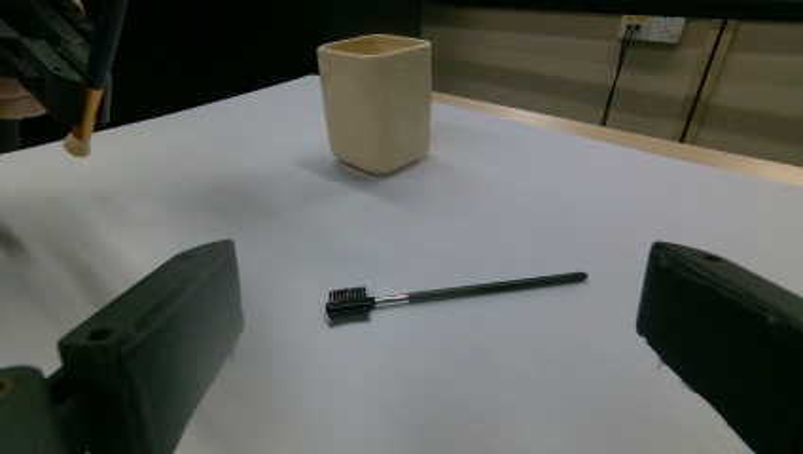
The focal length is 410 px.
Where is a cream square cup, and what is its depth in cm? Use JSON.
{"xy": [375, 67], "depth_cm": 32.9}
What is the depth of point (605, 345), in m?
0.216
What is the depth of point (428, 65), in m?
0.366
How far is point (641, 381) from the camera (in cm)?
19.8
